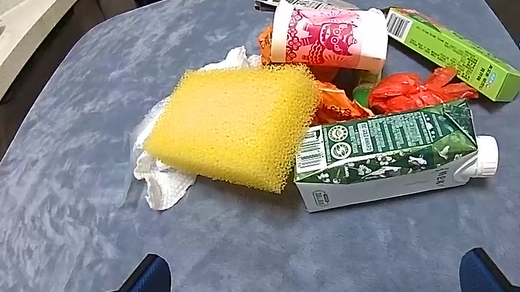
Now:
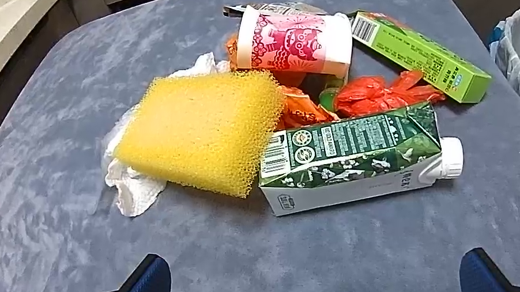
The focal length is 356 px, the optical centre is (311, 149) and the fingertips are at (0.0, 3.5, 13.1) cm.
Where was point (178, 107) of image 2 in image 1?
[212, 100]
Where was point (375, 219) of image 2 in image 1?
[410, 218]
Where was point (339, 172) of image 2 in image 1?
[375, 168]
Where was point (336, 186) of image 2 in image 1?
[371, 183]
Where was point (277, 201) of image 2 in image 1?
[312, 197]
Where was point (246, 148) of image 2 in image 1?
[282, 143]
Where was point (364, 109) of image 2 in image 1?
[399, 106]
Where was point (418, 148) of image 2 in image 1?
[455, 145]
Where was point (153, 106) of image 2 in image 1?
[185, 99]
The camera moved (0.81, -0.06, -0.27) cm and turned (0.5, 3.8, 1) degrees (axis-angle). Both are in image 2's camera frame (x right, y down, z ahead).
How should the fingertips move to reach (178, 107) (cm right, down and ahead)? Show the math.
Same point in image 1: (212, 100)
Lens distortion: small
Corrected for the turn = (212, 100) rotated by (-0.5, -3.8, -1) degrees = (185, 104)
Disparity in x = 185 − 178 = 7 px, too small to triangulate
Depth by eye ≈ 23.4 cm
Right of the camera ≈ -9.3 cm
Down from the camera ≈ -3.0 cm
Offset = (right, down, depth) − fingertips = (-9.3, -3.0, 23.4) − (0.0, 3.5, 13.1) = (-9.3, -6.5, 10.3) cm
Between the fingers? no
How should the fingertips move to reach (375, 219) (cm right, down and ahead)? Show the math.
Same point in image 1: (410, 218)
Lens distortion: too large to triangulate
Depth by eye ≈ 23.6 cm
Right of the camera ≈ 4.3 cm
Down from the camera ≈ 4.8 cm
Offset = (right, down, depth) − fingertips = (4.3, 4.8, 23.6) − (0.0, 3.5, 13.1) = (4.3, 1.3, 10.5) cm
Between the fingers? no
